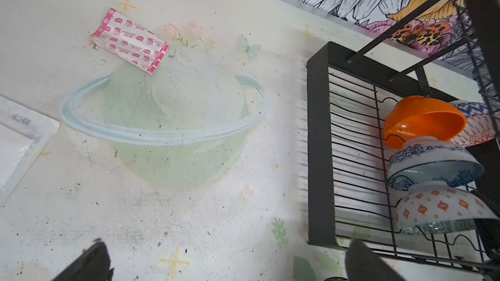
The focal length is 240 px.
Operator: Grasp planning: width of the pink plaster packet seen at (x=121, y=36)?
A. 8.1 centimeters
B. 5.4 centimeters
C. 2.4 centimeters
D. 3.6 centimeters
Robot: B.
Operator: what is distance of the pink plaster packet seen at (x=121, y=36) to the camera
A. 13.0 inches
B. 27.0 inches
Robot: A.
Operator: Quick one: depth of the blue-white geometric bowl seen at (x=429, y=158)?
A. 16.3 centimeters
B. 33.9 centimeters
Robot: B.
